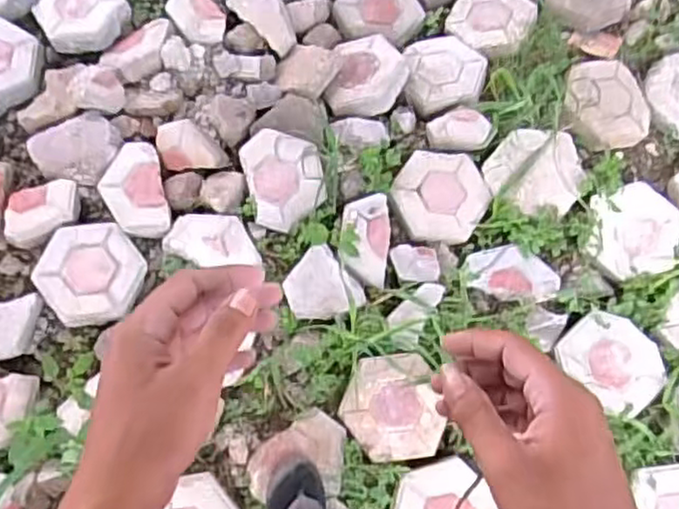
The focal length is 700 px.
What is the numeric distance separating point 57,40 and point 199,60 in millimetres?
328

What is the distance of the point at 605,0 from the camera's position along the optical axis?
64.57 inches

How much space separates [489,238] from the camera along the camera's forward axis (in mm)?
1464

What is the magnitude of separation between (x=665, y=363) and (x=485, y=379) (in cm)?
111.7

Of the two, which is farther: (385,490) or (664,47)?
(664,47)

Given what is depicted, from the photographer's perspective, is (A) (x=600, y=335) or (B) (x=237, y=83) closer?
(A) (x=600, y=335)

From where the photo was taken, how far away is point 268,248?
1.458m

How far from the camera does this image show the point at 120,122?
1.547 m

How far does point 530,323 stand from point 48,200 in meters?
1.014

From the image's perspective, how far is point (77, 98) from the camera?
59.12 inches

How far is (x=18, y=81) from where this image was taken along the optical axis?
1.562 metres

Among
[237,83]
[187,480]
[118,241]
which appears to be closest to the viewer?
[187,480]

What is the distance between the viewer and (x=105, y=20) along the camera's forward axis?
1.606 m

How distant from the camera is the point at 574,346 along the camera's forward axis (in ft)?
4.580

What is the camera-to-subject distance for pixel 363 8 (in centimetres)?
163.8

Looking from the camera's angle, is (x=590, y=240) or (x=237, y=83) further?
(x=237, y=83)

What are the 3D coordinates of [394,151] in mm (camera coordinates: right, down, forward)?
(120, -225, 1516)

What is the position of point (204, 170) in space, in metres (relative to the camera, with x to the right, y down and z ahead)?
(-0.291, -0.181, 1.502)

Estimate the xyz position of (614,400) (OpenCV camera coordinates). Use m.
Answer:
(0.539, 0.287, 1.368)

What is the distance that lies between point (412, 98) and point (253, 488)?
89.1 cm

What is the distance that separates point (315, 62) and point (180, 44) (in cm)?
31.6

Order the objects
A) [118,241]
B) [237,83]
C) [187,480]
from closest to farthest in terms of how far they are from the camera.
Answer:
[187,480] < [118,241] < [237,83]

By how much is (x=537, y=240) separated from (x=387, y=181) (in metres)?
0.335
